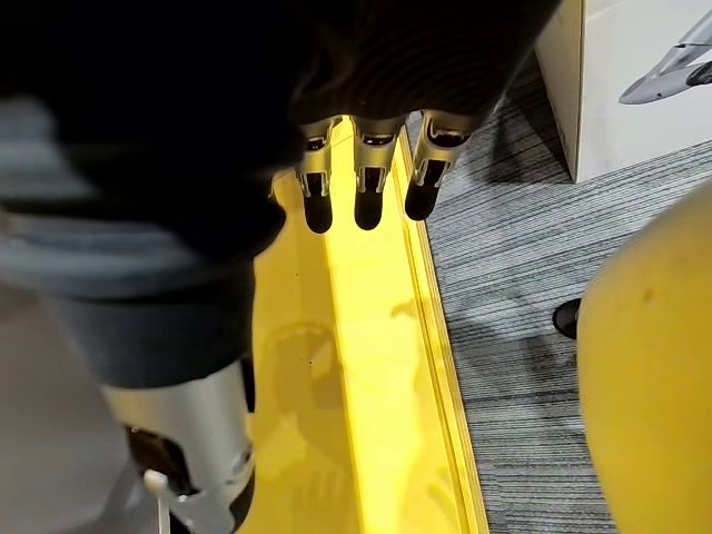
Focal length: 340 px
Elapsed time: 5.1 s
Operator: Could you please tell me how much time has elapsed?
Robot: 5.1 seconds
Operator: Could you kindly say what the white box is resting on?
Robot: It is resting on a grey floor with a fine striped pattern.
Operator: Is the gap between the camera and the grey floor at <523, 334> smaller than 10 inches? Return a boolean.
Robot: false
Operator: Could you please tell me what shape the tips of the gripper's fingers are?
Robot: The fingertips are rounded.
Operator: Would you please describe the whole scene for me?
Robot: A robotic hand with metallic and black fingers reaches down over a bright yellow, glossy surface. To the right there is a grey striped floor with a white box at the top, and a blurry yellow object fills the right edge. A small dark object also peeks out from beside that yellow object.
